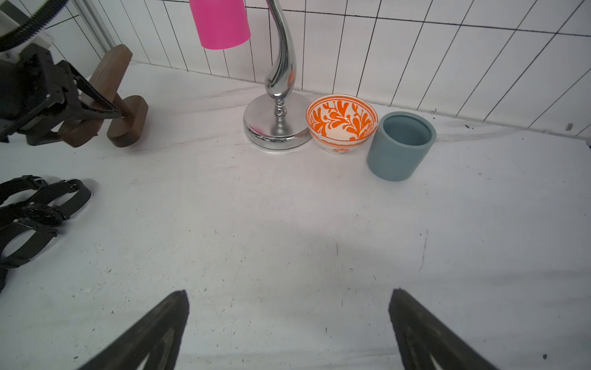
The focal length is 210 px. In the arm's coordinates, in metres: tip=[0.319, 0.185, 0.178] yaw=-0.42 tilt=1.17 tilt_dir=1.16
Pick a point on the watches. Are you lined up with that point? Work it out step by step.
Watches: pixel (43, 215)
Where the gripper would land, going straight down: (289, 343)
Offset right in the image ≈ -0.336 m
Offset up in the image ≈ 0.128 m
Image right, in the arm's axes = (cos(yaw), sin(yaw)) = (cos(-0.42), sin(-0.42)) = (0.913, -0.408)
Image up, in the arm's axes = (-sin(yaw), cos(yaw)) = (0.408, 0.913)
Move = offset right × image right + offset up × image up = -0.336 × (0.913, -0.408) + 0.128 × (0.408, 0.913) = (-0.255, 0.254) m
New position = tip + move = (0.319, 0.185) + (-0.255, 0.254) = (0.064, 0.439) m
Distance to move = √((-0.255)² + 0.254²) = 0.360 m
Lined up (within 0.02 m)? 0.360 ≥ 0.02, so no
